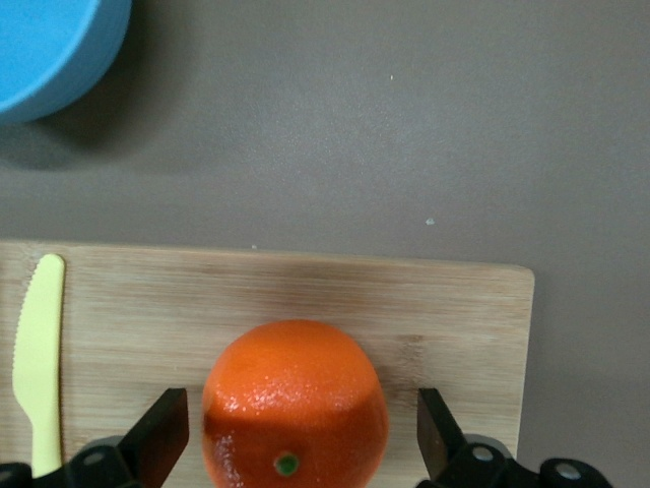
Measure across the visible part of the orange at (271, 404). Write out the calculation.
Actual span ≈ 7.1 cm
Edges: (203, 404), (385, 404)
Span in pixels = 385 − 203 = 182 px
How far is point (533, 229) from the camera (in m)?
0.197
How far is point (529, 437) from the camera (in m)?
0.206
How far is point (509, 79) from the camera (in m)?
0.191
